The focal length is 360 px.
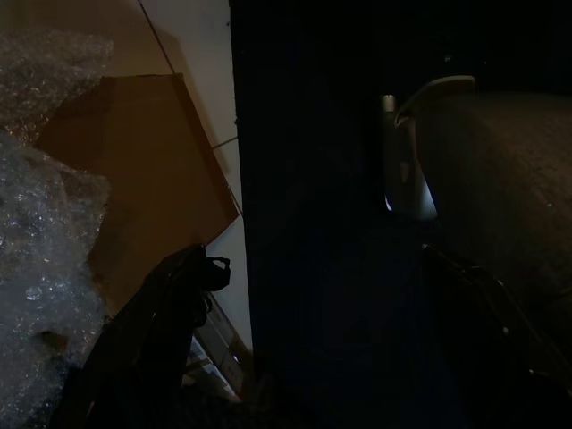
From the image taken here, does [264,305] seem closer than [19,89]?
No

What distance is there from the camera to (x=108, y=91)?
0.42m

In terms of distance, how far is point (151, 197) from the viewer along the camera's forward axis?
1.517 ft

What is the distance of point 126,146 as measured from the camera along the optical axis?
436 mm

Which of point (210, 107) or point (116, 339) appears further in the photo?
point (210, 107)

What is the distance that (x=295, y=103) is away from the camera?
621mm

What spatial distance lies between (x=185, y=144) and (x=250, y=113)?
0.15 meters

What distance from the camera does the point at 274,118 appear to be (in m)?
0.63

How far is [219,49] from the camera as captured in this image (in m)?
0.60

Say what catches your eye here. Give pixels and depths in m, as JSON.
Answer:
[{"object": "brown cardboard sheet", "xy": [134, 179], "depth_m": 0.442}]

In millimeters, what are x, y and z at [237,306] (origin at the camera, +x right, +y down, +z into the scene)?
(-115, 207, 803)

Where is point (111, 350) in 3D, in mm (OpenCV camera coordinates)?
(-34, 26, 68)

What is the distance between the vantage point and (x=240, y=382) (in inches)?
31.41

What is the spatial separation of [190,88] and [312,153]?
0.801 ft

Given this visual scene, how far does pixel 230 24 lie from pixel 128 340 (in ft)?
2.05

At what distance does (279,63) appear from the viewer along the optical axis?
1.966 ft

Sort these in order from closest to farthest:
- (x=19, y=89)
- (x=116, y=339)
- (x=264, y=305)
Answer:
1. (x=116, y=339)
2. (x=19, y=89)
3. (x=264, y=305)

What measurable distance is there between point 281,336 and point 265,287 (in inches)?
5.43
